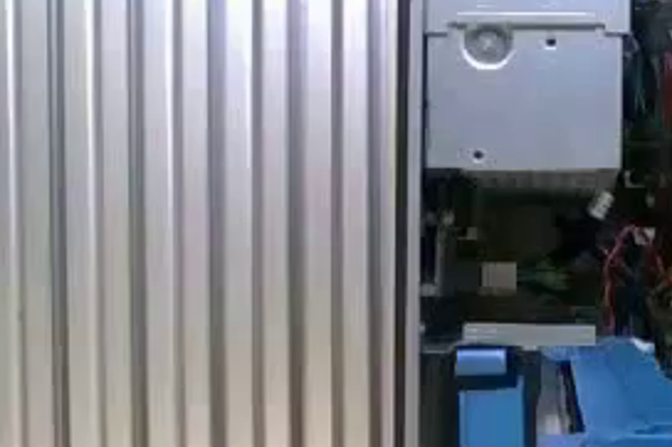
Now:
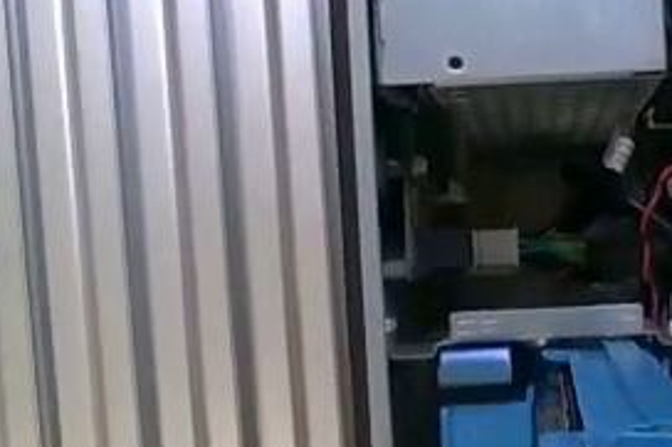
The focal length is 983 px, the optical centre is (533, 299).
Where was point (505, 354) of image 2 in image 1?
[501, 354]
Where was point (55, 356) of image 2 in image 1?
[149, 335]
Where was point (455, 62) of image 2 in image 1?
[478, 155]
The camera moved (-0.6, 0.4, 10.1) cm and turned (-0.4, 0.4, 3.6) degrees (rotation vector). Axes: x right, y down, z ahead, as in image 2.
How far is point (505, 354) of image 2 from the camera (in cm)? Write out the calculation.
Match in image 1: (501, 354)
Lens distortion: small
Corrected for the turn = (501, 354) rotated by (0.4, -0.4, -3.6) degrees = (497, 349)
Disparity in x = 497 - 505 = -8 px, too small to triangulate
Depth: about 22.2 cm
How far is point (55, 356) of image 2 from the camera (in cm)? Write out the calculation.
Match in image 1: (149, 335)
Lens distortion: small
Corrected for the turn = (149, 335) rotated by (0.4, -0.4, -3.6) degrees = (144, 353)
Disparity in x = 144 - 55 = 89 px
Pixels from centre = 144 - 533 = -389 px
Depth = (focal length * move right - pixels from centre * move ahead) / disparity = (983 * (-0.6) - (-389) * 10.1) / 89 = (-589.8 - (-3928.9)) / 89 = 3339.1 / 89 = 37.5 cm
